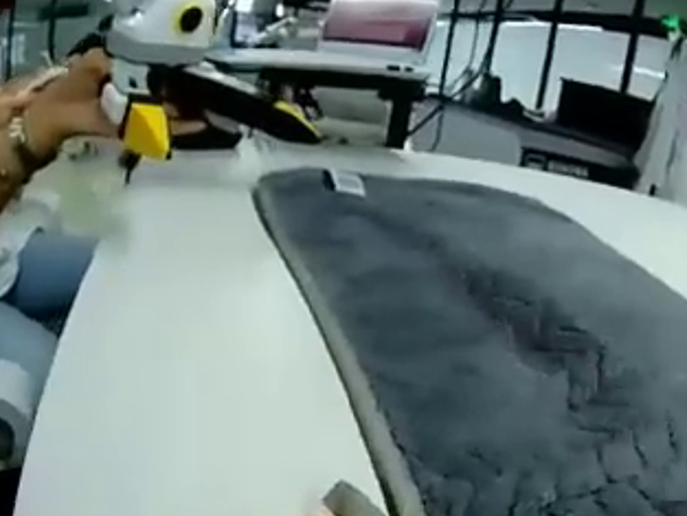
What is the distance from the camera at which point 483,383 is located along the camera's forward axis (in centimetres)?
18.6

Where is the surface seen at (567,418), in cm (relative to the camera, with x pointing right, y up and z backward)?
(9.3, -6.4, -16.8)

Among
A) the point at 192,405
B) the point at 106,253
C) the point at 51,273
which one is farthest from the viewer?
the point at 51,273

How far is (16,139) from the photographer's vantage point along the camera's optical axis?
0.337m

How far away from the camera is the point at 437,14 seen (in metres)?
0.513

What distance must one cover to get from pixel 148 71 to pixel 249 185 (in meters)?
0.144

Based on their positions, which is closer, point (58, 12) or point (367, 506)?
point (367, 506)

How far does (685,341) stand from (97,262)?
1.260 ft

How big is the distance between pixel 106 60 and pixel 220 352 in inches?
10.91

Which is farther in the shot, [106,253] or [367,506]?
[106,253]

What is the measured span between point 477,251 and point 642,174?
248.2 centimetres

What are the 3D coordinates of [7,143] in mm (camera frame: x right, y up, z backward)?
(-305, 115, -336)

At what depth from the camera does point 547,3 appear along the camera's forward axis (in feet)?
13.083

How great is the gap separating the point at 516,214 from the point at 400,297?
257 millimetres

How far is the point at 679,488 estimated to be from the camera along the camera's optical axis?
0.429 ft

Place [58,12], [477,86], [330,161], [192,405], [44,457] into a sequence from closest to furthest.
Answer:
1. [44,457]
2. [192,405]
3. [330,161]
4. [477,86]
5. [58,12]

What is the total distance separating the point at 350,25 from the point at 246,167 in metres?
0.385

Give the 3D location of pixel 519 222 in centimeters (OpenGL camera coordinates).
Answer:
(16.6, 3.6, -41.9)

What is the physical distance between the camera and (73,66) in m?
0.323

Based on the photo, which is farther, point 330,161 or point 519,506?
point 330,161

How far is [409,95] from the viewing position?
71.0 cm

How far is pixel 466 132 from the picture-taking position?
258.0cm

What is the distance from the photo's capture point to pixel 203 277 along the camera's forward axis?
248mm
